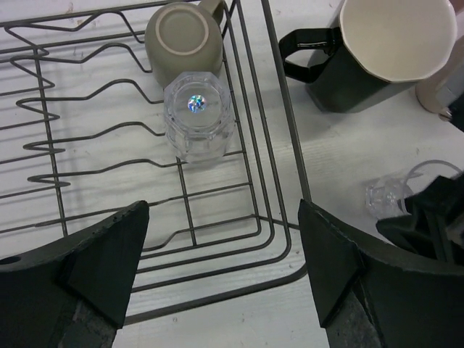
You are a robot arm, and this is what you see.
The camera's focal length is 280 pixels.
If the arm must grab whichever item is horizontally nearer the right edge of the image, which does it take, the beige cup or the black mug?
a) the beige cup
b) the black mug
Answer:
b) the black mug
Which direction, left or right from the camera's perspective, does the black mug travel if someone pushes it directly toward the beige cup?
a) left
b) right
Answer:
a) left
